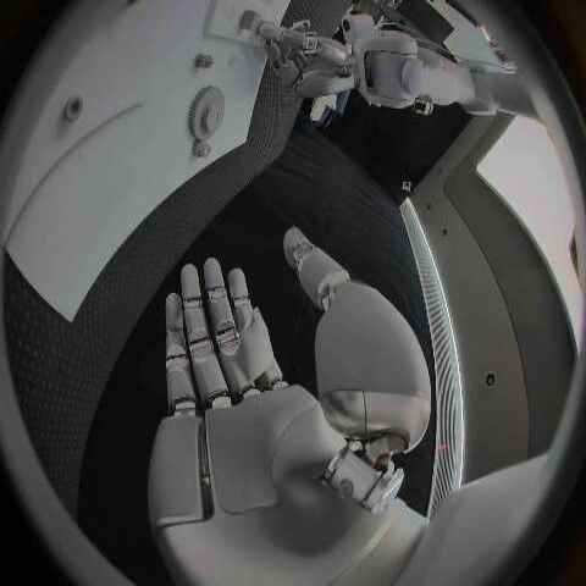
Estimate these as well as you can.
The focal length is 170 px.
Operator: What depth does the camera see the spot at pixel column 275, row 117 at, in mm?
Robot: Roughly 348 millimetres from the viewpoint.
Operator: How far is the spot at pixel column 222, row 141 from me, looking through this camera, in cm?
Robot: About 21.8 centimetres.
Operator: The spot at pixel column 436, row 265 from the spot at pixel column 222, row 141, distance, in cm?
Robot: Roughly 156.1 centimetres in a straight line.
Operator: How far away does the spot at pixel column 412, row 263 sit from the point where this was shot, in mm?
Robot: It's 1165 millimetres away.
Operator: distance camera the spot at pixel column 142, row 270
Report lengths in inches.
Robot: That's 7.2 inches.
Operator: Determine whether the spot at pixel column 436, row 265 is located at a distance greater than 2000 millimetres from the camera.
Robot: No
